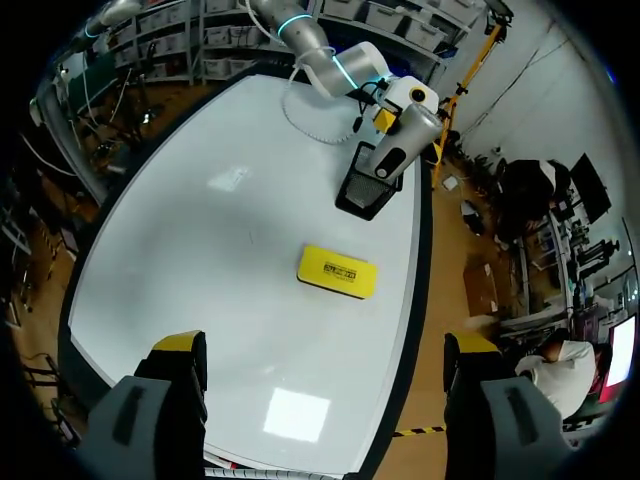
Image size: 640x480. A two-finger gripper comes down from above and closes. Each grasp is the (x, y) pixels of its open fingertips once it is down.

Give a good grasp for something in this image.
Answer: [[334, 249], [339, 305]]

